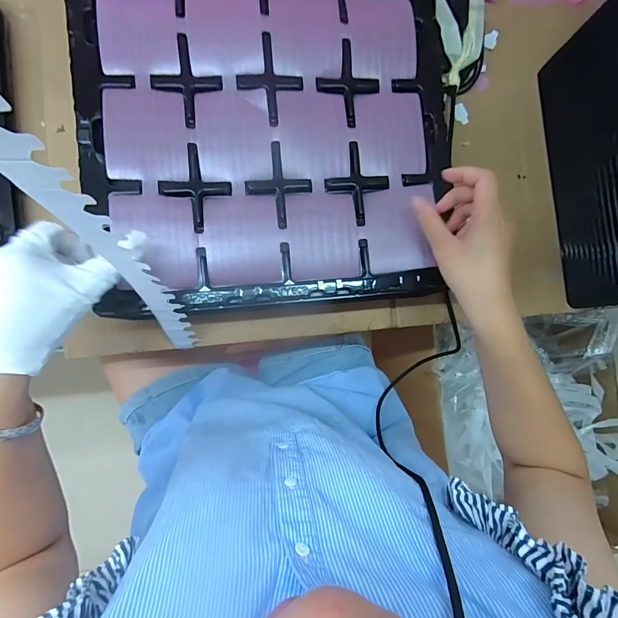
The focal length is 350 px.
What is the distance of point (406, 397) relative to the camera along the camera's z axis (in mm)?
799

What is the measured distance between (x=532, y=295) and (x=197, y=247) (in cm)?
44.3

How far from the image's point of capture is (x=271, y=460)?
31.9 centimetres

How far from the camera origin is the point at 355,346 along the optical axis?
56.7 centimetres

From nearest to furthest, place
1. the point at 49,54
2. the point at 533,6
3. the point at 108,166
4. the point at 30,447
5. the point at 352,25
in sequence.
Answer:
1. the point at 30,447
2. the point at 108,166
3. the point at 352,25
4. the point at 49,54
5. the point at 533,6

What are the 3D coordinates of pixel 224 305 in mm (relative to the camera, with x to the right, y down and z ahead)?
(-85, -2, 360)

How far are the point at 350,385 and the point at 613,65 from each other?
491 millimetres

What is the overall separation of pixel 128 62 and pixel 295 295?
27.4 centimetres

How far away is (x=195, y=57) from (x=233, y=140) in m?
0.085

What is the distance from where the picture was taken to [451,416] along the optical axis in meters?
0.740

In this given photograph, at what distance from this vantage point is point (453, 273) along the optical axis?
0.325 metres

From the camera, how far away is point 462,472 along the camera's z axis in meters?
0.720

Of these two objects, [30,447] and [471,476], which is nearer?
[30,447]

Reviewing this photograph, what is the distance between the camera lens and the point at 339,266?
14.49 inches

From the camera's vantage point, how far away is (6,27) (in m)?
0.423

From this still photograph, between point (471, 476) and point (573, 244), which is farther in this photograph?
point (471, 476)

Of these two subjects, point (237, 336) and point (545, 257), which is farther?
point (545, 257)

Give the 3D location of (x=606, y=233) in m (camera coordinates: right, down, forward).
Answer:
(0.352, -0.089, 0.410)

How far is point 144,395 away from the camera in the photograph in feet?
1.781

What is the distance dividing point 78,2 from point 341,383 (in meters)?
0.516

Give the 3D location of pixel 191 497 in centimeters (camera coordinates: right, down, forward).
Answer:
(-9.5, 15.4, 28.3)

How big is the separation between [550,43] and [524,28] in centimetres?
4.2

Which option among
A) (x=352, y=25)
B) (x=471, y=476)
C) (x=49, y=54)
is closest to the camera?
(x=352, y=25)
